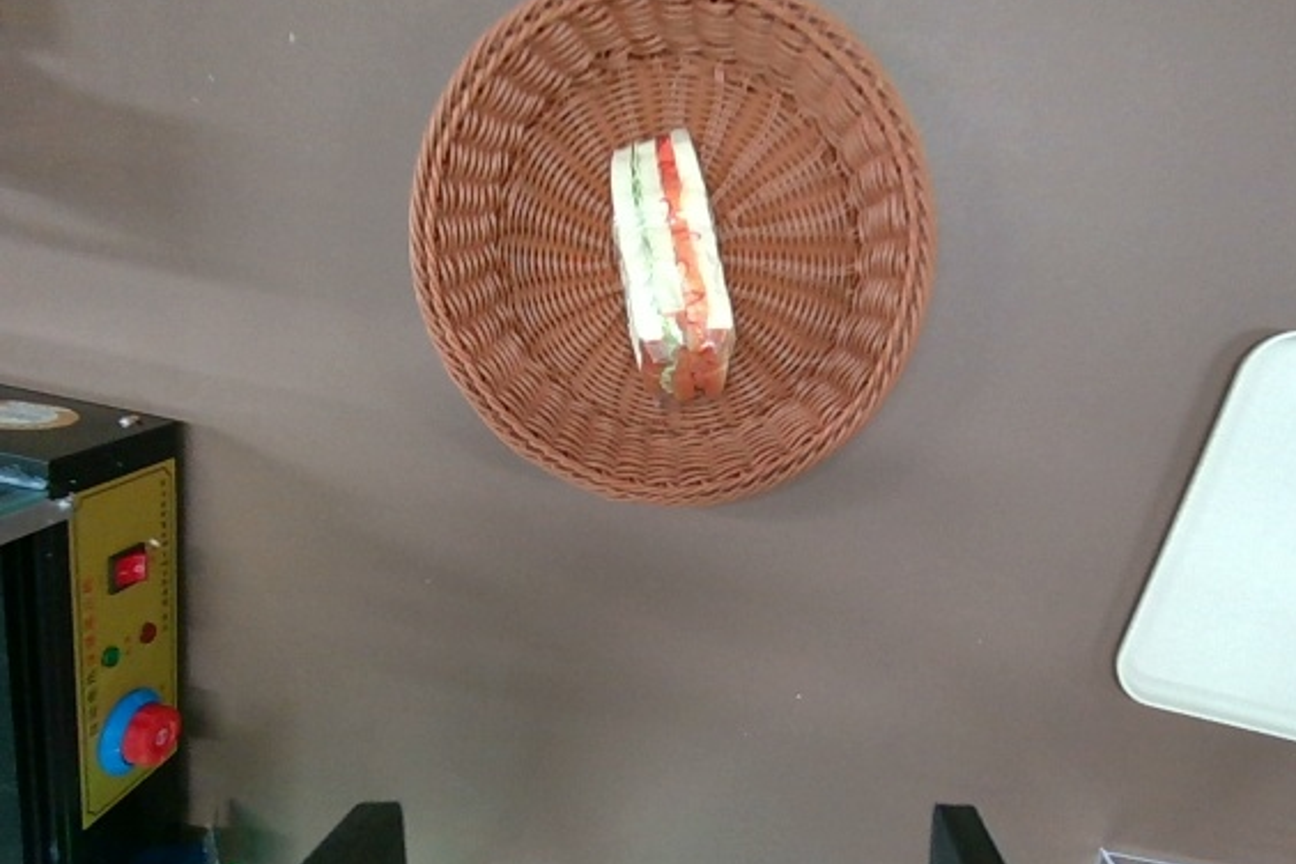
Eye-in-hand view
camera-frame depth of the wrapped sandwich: 17 in
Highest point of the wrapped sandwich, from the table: 5 in
